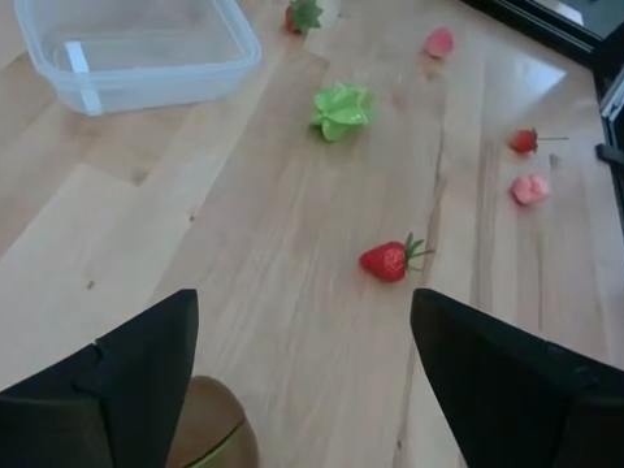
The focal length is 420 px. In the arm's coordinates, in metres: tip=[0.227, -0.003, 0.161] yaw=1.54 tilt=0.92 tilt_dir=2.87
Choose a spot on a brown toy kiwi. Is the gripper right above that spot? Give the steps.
Brown toy kiwi: pixel (213, 442)
Spot straight below the gripper: (213, 400)
Offset right in the image ~ 0.002 m
Offset up in the image ~ -0.020 m
Image right, in the arm's axes = (cos(yaw), sin(yaw)) = (cos(1.54), sin(1.54)) = (0.031, 1.000)
Image up, in the arm's axes = (-sin(yaw), cos(yaw)) = (-1.000, 0.031)
Move = offset right * image right + offset up * image up = 0.002 * (0.031, 1.000) + (-0.020) * (-1.000, 0.031) = (0.020, 0.001) m
New position = tip + move = (0.227, -0.003) + (0.020, 0.001) = (0.247, -0.002) m
Distance to move = sqrt(0.020**2 + 0.001**2) = 0.02002 m
Lined up (within 0.02 m)? 0.02002 >= 0.02, so no
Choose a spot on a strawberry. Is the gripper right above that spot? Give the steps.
Strawberry: pixel (385, 260)
Spot straight below the gripper: (213, 400)
Offset right in the image ~ 0.127 m
Offset up in the image ~ 0.110 m
Image right, in the arm's axes = (cos(yaw), sin(yaw)) = (cos(1.54), sin(1.54)) = (0.031, 1.000)
Image up, in the arm's axes = (-sin(yaw), cos(yaw)) = (-1.000, 0.031)
Move = offset right * image right + offset up * image up = 0.127 * (0.031, 1.000) + 0.110 * (-1.000, 0.031) = (-0.106, 0.130) m
New position = tip + move = (0.227, -0.003) + (-0.106, 0.130) = (0.121, 0.127) m
Distance to move = sqrt((-0.106)**2 + 0.130**2) = 0.168 m
Lined up (within 0.02 m)? 0.168 >= 0.02, so no
